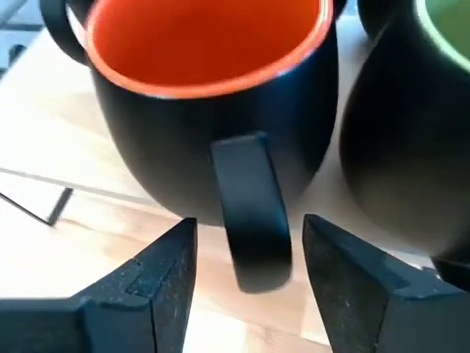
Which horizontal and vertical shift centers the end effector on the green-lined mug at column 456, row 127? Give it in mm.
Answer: 57 mm right, 37 mm up
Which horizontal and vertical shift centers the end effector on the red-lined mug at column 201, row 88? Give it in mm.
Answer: 17 mm left, 47 mm up
